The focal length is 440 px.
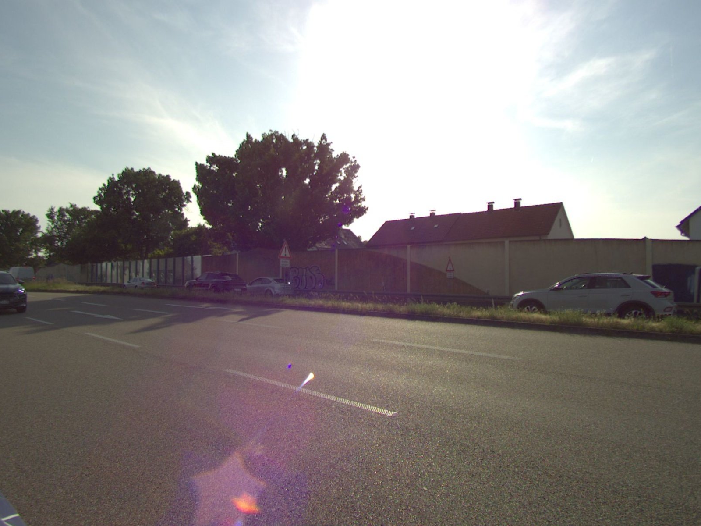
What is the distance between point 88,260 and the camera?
7380 centimetres

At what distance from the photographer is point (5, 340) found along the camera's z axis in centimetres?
951

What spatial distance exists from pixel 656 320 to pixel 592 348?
3252 mm

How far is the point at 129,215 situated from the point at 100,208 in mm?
4545

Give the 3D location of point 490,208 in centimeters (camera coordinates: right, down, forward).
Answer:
(1570, -598, 5025)

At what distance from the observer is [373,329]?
11253 millimetres

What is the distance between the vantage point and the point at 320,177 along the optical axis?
39358 mm

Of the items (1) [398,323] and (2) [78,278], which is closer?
(1) [398,323]

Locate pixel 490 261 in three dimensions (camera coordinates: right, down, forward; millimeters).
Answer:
(7460, -116, 24067)

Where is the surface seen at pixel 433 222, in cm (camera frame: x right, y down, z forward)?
(1013, -489, 5459)

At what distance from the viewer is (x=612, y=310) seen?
12290 millimetres

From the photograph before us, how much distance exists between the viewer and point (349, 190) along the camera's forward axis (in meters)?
42.9

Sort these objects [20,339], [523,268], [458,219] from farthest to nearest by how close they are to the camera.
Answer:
[458,219] → [523,268] → [20,339]

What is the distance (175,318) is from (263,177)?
87.1ft

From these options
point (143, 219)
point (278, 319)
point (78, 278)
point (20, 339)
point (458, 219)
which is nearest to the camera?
point (20, 339)

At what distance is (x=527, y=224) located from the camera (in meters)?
45.7

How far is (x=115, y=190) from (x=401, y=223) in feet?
131

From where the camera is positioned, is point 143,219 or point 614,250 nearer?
point 614,250

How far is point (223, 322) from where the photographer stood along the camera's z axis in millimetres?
13020

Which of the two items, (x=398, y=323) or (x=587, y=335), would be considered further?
(x=398, y=323)

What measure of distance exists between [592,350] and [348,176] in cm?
3571

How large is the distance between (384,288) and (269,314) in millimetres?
13901

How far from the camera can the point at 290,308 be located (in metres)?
16.8
